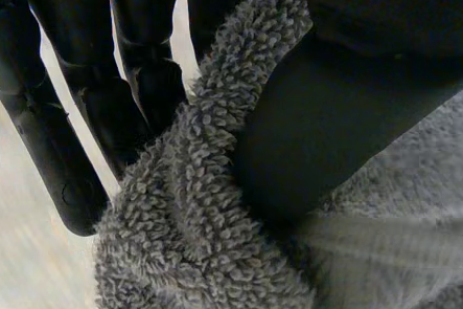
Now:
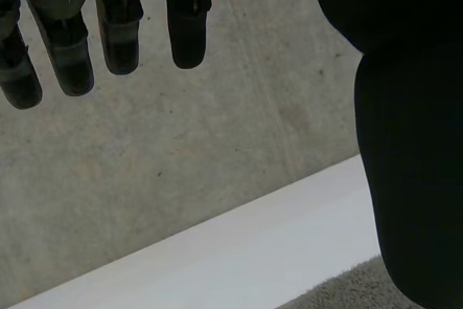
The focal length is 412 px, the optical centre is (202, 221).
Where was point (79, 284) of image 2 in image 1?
out of view
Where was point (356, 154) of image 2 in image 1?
hidden
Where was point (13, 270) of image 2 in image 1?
out of view
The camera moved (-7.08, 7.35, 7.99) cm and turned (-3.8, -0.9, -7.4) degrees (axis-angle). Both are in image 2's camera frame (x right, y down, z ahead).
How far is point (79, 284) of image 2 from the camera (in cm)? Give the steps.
Match in image 1: out of view, so can't triangulate
Depth by eye: about 61.2 cm
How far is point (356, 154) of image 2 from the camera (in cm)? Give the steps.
Match in image 1: hidden, so can't triangulate
Depth by eye: about 71.3 cm
